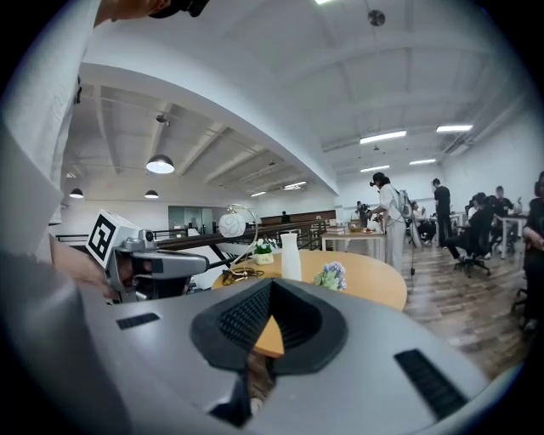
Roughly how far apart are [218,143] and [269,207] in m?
4.024

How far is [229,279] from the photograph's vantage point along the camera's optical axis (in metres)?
0.597

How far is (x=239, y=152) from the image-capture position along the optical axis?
3982mm

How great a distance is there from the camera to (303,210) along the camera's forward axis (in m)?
6.175

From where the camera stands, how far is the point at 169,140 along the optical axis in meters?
2.745

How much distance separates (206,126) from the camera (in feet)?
8.216

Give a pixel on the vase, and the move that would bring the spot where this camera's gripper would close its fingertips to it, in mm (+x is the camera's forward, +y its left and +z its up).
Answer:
(291, 257), offset (417, -90, -116)

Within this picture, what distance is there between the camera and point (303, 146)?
2.390m

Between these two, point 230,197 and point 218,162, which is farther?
point 230,197

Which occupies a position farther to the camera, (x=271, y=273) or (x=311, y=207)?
(x=311, y=207)

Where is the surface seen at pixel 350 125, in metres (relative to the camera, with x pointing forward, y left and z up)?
(2.586, -2.027, 2.383)

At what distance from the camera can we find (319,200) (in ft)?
19.605

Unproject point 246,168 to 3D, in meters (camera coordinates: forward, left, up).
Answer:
(5.000, 1.080, 1.992)

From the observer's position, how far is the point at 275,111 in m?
1.663

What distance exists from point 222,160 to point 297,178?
11.251ft

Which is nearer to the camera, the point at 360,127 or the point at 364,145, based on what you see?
the point at 360,127

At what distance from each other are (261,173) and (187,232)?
447.1 cm

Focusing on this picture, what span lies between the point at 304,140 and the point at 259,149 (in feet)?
5.950
